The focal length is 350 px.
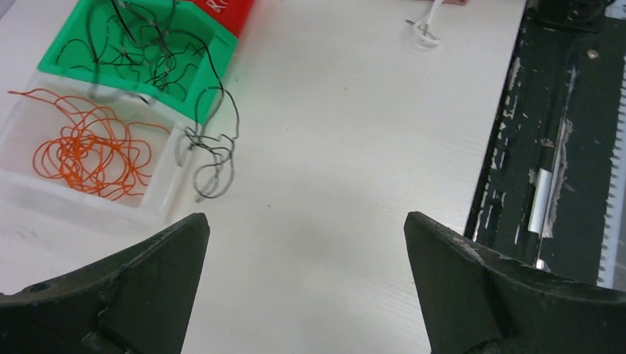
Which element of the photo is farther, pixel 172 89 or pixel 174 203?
pixel 172 89

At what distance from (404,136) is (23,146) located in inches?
16.37

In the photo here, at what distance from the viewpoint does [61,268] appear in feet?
1.231

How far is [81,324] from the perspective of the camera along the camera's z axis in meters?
0.066

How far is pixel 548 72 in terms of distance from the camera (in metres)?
0.397

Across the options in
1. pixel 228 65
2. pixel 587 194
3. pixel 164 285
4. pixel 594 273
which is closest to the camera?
pixel 164 285

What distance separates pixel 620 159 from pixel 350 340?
33.5 centimetres

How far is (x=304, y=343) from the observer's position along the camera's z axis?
33.1 cm

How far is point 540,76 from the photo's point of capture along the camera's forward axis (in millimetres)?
397

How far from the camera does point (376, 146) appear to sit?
1.273ft

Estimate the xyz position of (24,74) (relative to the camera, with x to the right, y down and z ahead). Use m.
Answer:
(-0.399, -0.142, 0.468)

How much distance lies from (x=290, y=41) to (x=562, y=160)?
13.42 inches

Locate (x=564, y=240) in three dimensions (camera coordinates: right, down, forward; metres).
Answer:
(0.245, 0.062, 0.337)

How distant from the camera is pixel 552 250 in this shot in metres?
0.334

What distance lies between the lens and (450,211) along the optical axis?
0.358 metres

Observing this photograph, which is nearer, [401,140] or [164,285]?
[164,285]

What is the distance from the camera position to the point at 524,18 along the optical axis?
1.396 ft

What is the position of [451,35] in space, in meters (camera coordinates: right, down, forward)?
(0.171, -0.175, 0.426)

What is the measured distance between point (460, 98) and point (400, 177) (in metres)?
0.121

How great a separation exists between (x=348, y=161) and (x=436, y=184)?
9.7 centimetres

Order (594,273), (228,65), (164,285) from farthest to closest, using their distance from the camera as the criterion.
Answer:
(228,65)
(594,273)
(164,285)

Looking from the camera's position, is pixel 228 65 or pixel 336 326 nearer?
pixel 336 326

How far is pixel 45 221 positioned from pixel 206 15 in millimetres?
303
